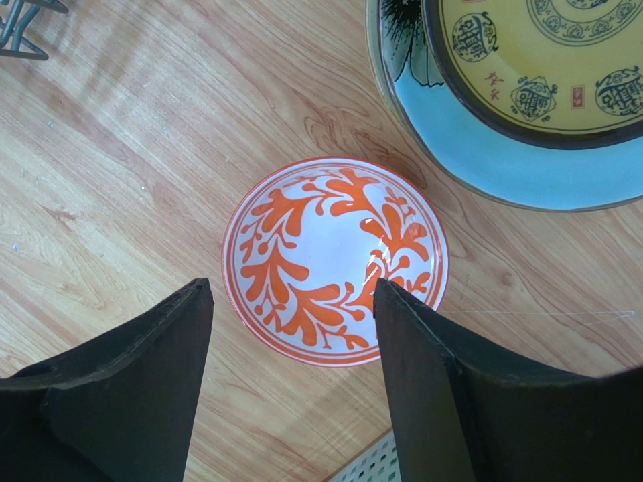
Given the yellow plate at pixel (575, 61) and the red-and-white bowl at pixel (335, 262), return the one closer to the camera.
The yellow plate
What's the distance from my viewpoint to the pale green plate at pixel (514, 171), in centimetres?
22.9cm
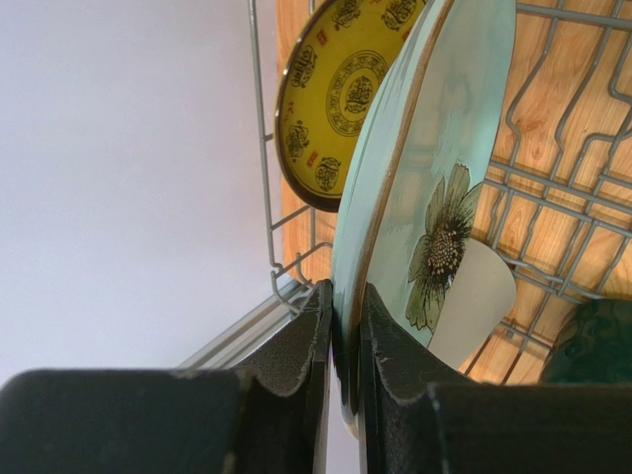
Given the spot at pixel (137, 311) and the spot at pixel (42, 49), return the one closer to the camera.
The spot at pixel (42, 49)
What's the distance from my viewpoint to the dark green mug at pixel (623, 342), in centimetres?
25.2cm
